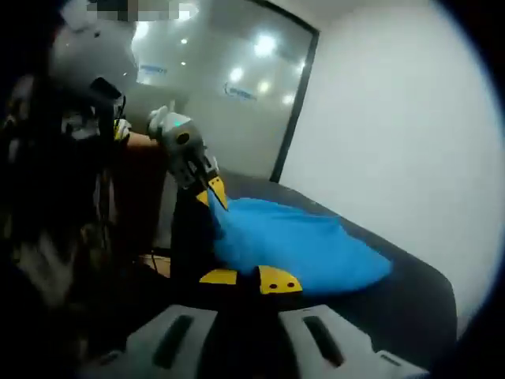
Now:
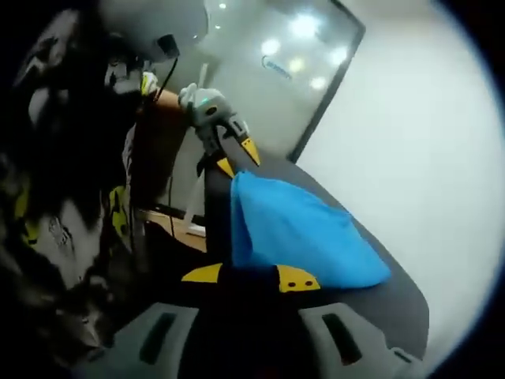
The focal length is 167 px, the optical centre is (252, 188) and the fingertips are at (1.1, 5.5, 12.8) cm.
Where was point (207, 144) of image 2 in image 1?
[180, 177]
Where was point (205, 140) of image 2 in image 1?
[178, 173]
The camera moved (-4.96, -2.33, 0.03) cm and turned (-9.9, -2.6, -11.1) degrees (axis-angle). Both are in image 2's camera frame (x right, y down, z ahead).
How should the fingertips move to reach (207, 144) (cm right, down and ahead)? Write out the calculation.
Same point in image 1: (180, 177)
Lens distortion: too large to triangulate
Estimated depth ≈ 31.0 cm
Right of the camera ≈ -8.8 cm
Down from the camera ≈ -8.8 cm
From the fingertips = (right, down, depth) - fingertips = (-8.8, -8.8, 31.0) - (1.1, 5.5, 12.8) = (-9.9, -14.3, 18.2) cm
Between the fingers? no
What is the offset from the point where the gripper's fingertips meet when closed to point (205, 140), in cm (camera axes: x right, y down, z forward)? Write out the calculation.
Same point in image 1: (178, 173)
Lens distortion: too large to triangulate
Estimated depth ≈ 31.0 cm
Right of the camera ≈ -9.2 cm
Down from the camera ≈ -9.5 cm
From the fingertips = (right, down, depth) - fingertips = (-9.2, -9.5, 31.0) - (1.1, 5.5, 12.8) = (-10.3, -15.0, 18.2) cm
Between the fingers? no
